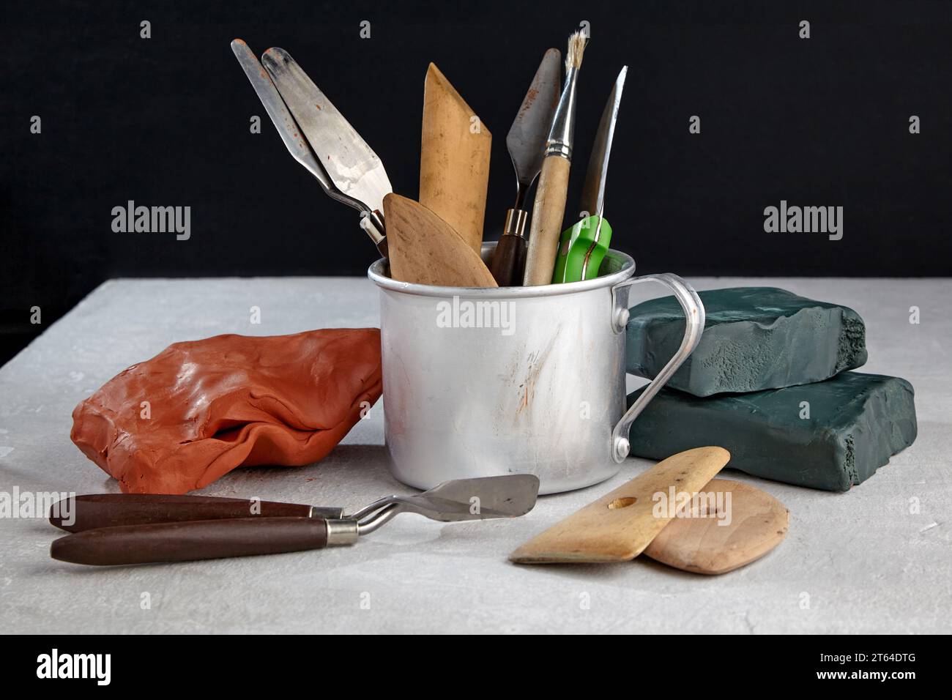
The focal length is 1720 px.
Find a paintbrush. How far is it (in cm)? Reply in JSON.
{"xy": [554, 176], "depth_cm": 63.3}
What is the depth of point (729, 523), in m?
0.592
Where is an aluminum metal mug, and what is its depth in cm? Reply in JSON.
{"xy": [516, 377], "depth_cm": 61.0}
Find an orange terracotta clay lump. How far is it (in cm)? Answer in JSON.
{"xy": [228, 406], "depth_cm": 64.0}
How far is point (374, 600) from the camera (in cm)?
55.6
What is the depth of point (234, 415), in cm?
64.0
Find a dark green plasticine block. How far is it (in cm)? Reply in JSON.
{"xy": [783, 434], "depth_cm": 63.4}
